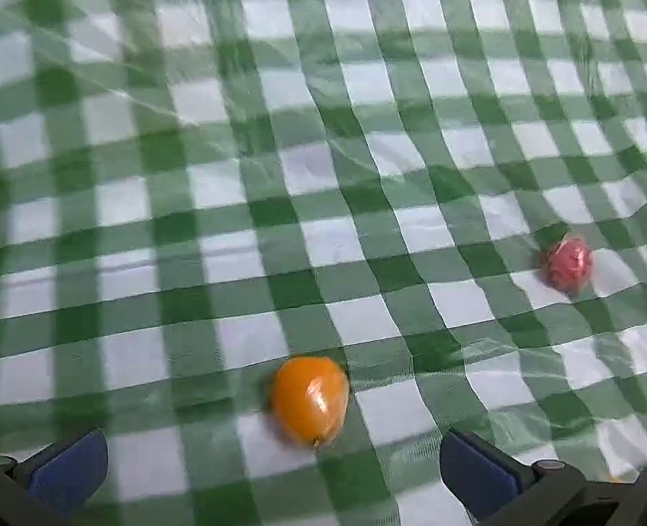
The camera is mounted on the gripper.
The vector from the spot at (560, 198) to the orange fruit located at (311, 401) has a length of 9.6 inches.
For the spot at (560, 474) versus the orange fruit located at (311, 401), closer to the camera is the spot at (560, 474).
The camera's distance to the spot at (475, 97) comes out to 14.4 inches.
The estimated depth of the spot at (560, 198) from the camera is 13.6 inches.
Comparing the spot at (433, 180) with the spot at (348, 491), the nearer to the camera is the spot at (348, 491).
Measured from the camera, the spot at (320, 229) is 12.3 inches away.
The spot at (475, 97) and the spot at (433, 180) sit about 3.4 inches from each other.
